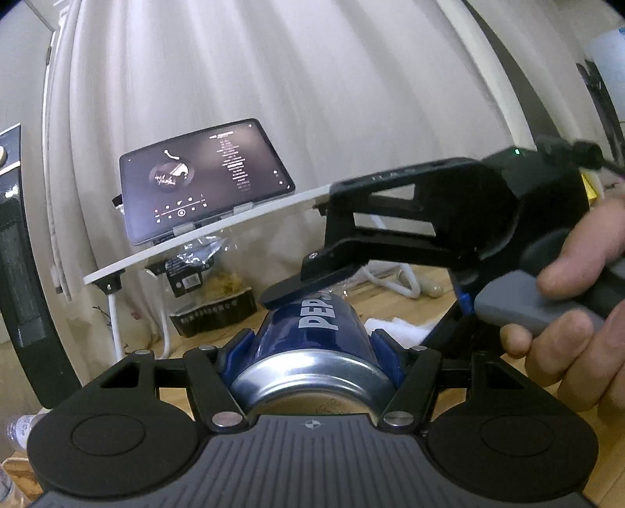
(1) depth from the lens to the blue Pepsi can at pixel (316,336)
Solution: Approx. 10.0 cm
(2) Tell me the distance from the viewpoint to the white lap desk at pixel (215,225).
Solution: Approx. 35.4 cm
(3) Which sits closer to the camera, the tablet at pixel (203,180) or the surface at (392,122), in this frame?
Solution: The tablet at pixel (203,180)
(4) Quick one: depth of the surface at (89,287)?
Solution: Approx. 50.3 cm
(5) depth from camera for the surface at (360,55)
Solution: Approx. 70.9 cm
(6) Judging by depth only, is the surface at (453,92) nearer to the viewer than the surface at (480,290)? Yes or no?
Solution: No
